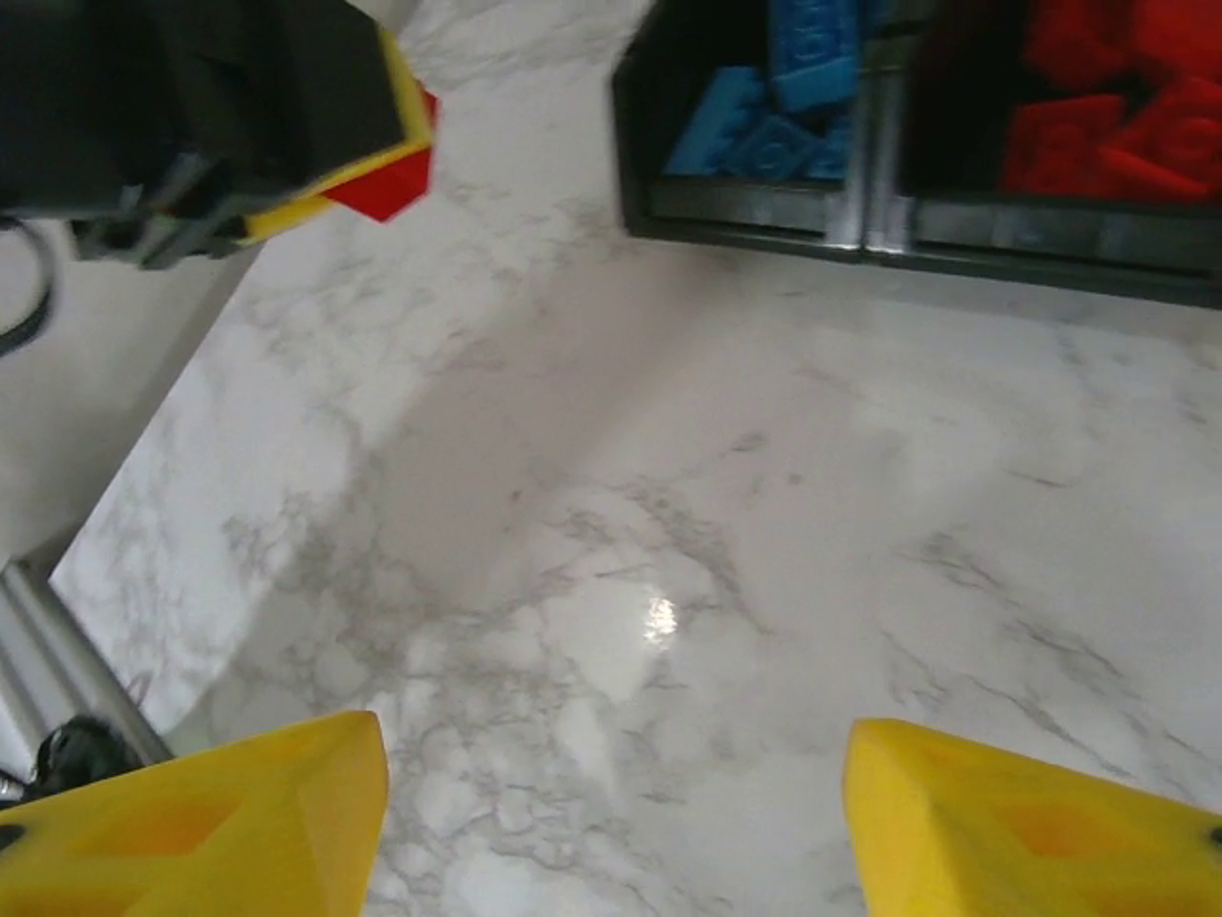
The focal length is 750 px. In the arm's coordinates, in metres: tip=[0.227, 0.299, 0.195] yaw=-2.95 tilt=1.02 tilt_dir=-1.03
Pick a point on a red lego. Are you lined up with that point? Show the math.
Red lego: pixel (1079, 48)
Spot straight below the gripper: (896, 825)
Gap right in the picture ~ 0.112 m
Gap up in the picture ~ 0.249 m
Picture right, in the arm's axes = (cos(yaw), sin(yaw)) = (cos(-2.95), sin(-2.95)) = (-0.982, -0.190)
Picture up, in the arm's axes = (-sin(yaw), cos(yaw)) = (0.190, -0.982)
Move = gap right * picture right + gap up * picture up = 0.112 * (-0.982, -0.190) + 0.249 * (0.190, -0.982) = (-0.063, -0.266) m
Goal = tip + move = (0.227, 0.299) + (-0.063, -0.266) = (0.164, 0.033) m
Length of the move = sqrt((-0.063)**2 + (-0.266)**2) = 0.273 m
Lined up (within 0.02 m)? 0.273 >= 0.02, so no
